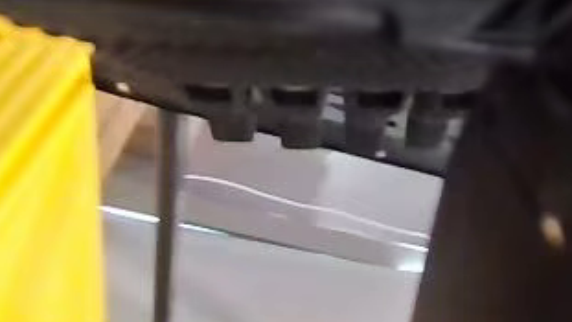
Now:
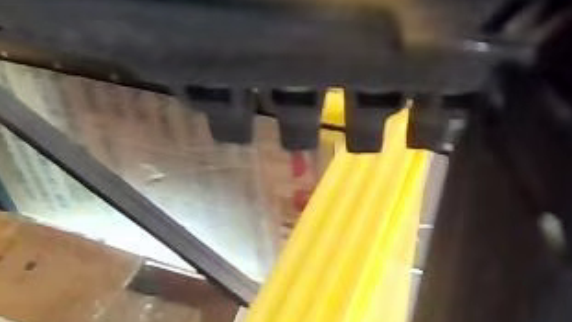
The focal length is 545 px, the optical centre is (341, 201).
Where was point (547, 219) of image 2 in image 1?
on the gripper
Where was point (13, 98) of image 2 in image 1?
out of view
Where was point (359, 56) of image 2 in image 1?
on the gripper
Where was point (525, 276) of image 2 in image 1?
on the gripper
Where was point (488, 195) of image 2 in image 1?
on the gripper
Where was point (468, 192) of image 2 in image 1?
on the gripper
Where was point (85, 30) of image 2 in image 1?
on the gripper
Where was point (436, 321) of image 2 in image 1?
on the gripper
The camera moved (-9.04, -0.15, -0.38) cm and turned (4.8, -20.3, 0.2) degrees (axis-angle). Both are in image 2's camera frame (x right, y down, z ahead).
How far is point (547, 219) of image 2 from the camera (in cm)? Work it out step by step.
Same point in image 1: it moves with the camera, so can't triangulate
Depth ≈ 5.2 cm
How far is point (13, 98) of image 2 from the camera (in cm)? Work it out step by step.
Same point in image 1: out of view, so can't triangulate
Depth ≈ 56.8 cm
